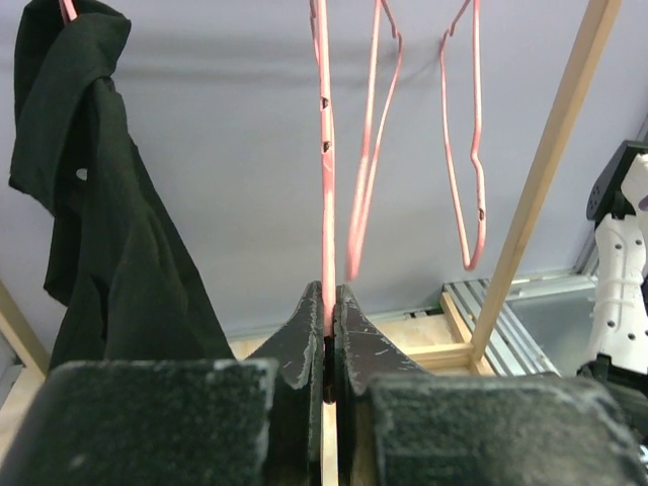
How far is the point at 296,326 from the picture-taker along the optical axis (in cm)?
10.1

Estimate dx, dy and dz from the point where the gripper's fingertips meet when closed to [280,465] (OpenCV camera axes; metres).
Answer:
(-0.007, 0.007, -0.104)

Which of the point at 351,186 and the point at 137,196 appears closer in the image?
the point at 137,196

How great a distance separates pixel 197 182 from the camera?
1.774 ft

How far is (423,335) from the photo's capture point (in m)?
0.652

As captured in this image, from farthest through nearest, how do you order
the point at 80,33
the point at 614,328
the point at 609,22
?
the point at 614,328, the point at 609,22, the point at 80,33

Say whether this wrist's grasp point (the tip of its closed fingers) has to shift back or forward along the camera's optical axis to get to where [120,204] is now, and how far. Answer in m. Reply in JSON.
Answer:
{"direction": "forward", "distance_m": 0.035}

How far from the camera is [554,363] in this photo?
0.612 m

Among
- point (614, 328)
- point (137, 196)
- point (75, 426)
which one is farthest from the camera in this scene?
point (614, 328)

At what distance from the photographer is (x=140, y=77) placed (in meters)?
0.454

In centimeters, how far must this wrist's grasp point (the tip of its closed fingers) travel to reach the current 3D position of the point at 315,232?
47.8

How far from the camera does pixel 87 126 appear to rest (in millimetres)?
233

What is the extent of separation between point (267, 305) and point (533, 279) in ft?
1.676

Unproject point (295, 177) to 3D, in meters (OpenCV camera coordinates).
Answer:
(-0.049, -0.094, 0.564)

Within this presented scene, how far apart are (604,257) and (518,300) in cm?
25.3

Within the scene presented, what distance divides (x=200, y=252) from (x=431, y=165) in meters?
0.375

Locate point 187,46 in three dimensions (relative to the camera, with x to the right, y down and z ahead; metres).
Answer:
(-0.161, -0.224, 0.445)

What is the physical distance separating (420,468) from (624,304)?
0.541 m

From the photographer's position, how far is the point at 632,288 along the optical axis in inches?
17.99

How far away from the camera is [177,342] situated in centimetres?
17.6

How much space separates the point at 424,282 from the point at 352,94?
1.248 feet

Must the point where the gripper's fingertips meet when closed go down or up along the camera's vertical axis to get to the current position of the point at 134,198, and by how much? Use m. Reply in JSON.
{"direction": "up", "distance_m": 0.039}

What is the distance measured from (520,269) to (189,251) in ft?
2.006

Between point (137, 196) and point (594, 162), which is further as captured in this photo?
point (594, 162)

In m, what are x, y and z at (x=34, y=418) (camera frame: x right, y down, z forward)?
(-0.024, 0.015, 0.032)

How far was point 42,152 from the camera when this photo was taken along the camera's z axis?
245mm
